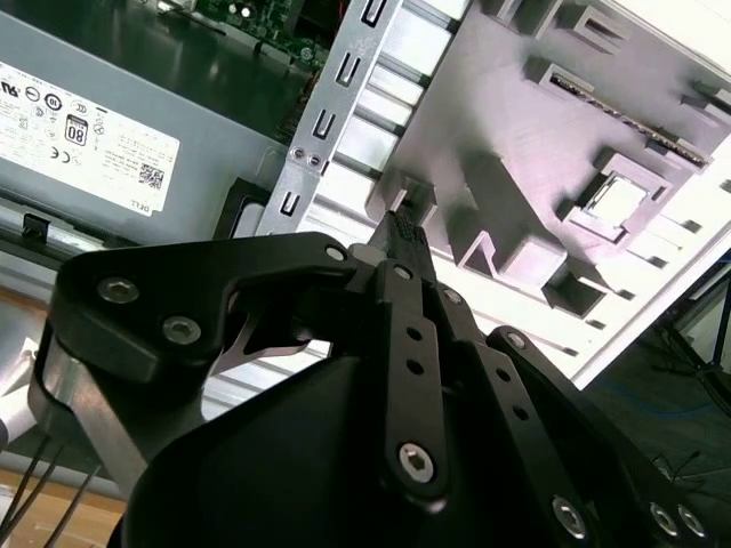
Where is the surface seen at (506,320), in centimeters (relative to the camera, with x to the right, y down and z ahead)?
(13.9, 4.8, 44.3)

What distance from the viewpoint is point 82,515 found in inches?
33.91

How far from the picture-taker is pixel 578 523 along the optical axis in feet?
0.211

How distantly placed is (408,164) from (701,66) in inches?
8.34

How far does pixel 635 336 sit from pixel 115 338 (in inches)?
19.37

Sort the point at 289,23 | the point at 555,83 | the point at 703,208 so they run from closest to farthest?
the point at 289,23
the point at 555,83
the point at 703,208

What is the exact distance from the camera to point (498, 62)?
0.313 meters

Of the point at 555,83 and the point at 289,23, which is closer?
the point at 289,23

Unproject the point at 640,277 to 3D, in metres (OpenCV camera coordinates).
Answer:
(0.254, 0.006, 0.412)

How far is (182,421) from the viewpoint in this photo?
0.240 feet

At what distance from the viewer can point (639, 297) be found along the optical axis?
423 millimetres

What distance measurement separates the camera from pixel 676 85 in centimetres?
31.6

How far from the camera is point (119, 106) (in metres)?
0.188

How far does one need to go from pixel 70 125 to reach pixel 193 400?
0.565ft

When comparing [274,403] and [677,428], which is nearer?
[274,403]

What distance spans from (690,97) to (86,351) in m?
0.397

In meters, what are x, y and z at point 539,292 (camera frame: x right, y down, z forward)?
(0.165, 0.020, 0.424)

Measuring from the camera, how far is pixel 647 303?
427mm

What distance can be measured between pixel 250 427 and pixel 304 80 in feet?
0.944

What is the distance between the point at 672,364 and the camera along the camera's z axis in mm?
1592

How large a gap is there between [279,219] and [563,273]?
0.299m

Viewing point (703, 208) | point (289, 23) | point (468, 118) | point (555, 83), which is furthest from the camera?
point (703, 208)
